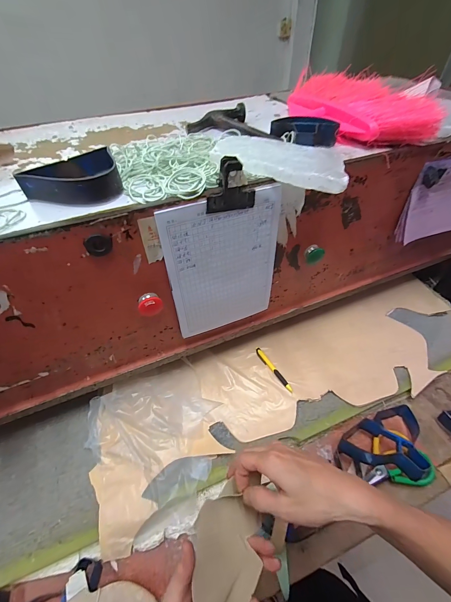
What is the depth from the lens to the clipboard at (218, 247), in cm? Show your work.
Opposite edges: (223, 157), (223, 326)
Physical size parallel to the image plane: about 28.3 cm
Apparent size = 326 - 157 = 169 px
Focal length: about 270 px
Distance = focal length * physical size / apparent size = 270 * 28.3 / 169 = 45.2 cm
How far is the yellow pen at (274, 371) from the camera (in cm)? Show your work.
Opposite edges: (256, 348), (292, 393)
Physical size parallel to the image plane: about 13.3 cm
Apparent size = sqrt((292 - 256)^2 + (393 - 348)^2) = 58 px
Distance = focal length * physical size / apparent size = 270 * 13.3 / 58 = 61.9 cm
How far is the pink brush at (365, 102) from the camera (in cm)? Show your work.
Opposite edges: (289, 94), (441, 123)
Physical size parallel to the image plane: about 30.4 cm
Apparent size = sqrt((441 - 289)^2 + (123 - 94)^2) = 155 px
Distance = focal length * physical size / apparent size = 270 * 30.4 / 155 = 53.0 cm
